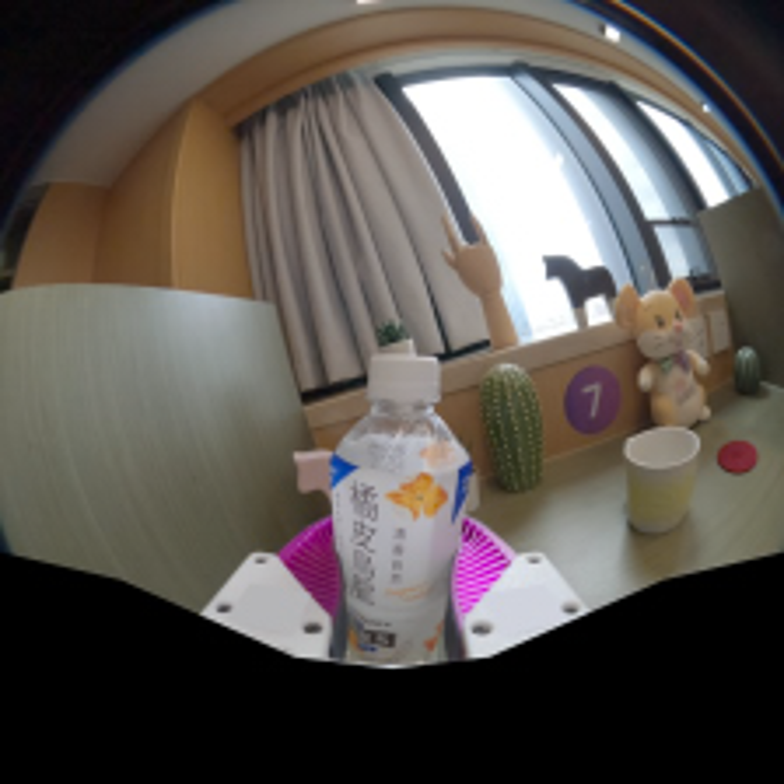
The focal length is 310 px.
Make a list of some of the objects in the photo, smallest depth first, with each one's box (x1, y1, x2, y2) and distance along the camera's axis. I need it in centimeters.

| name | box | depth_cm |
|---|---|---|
| magenta plastic basket | [280, 518, 514, 626] | 9.7 |
| green cactus | [480, 364, 542, 494] | 38.1 |
| purple round sign | [564, 368, 620, 434] | 43.6 |
| black horse figurine | [542, 256, 616, 329] | 47.7 |
| small potted plant | [378, 318, 416, 354] | 50.4 |
| wooden hand model | [441, 217, 518, 350] | 53.0 |
| gray curtain | [238, 74, 486, 392] | 75.6 |

